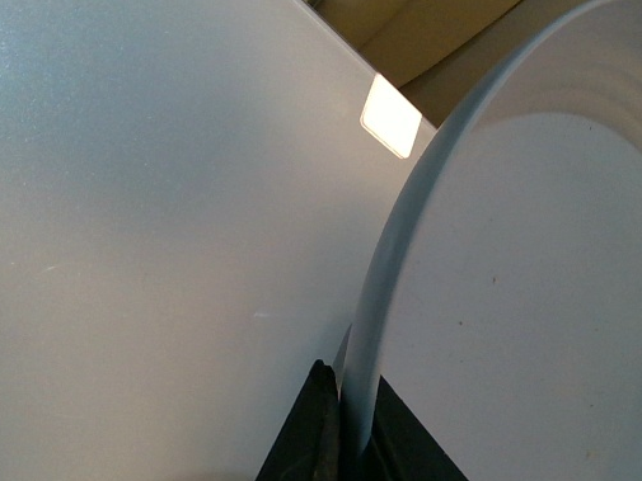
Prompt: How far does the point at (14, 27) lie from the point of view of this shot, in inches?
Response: 13.8 inches

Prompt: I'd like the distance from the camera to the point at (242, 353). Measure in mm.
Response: 409 millimetres

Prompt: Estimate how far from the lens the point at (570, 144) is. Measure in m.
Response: 0.148 metres

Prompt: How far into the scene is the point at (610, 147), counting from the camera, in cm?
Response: 16.0 centimetres

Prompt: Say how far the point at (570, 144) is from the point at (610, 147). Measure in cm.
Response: 2.1 centimetres

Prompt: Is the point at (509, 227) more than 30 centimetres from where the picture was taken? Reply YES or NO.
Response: NO

